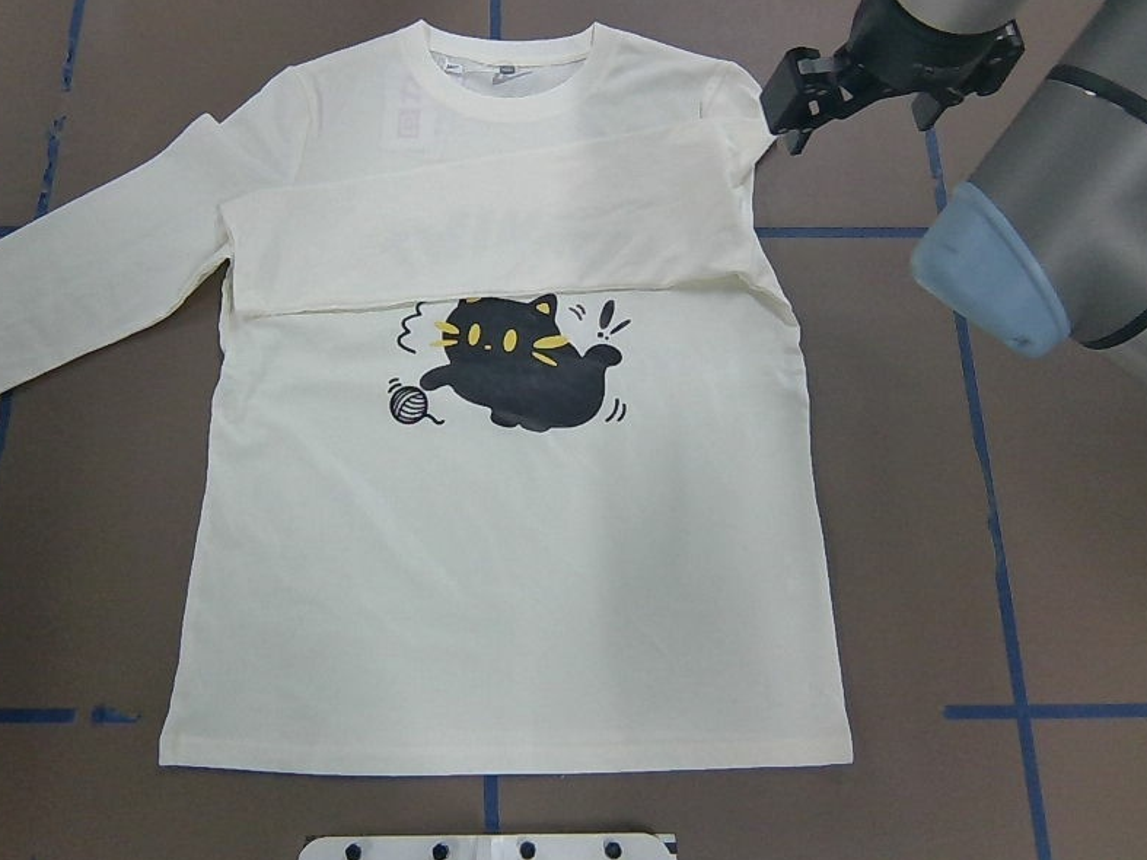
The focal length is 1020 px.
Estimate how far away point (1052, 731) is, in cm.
76.0
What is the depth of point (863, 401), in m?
0.851
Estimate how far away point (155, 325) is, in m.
0.862
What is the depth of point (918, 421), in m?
0.845
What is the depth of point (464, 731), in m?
0.751
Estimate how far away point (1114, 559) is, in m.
0.801
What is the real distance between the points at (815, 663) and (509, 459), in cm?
28.0
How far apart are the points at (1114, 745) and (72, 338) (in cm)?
87.9
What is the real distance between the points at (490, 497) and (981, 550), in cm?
38.9
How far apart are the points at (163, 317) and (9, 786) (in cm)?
37.2
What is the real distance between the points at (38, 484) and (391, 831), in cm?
38.7
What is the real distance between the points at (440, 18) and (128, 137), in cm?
31.2
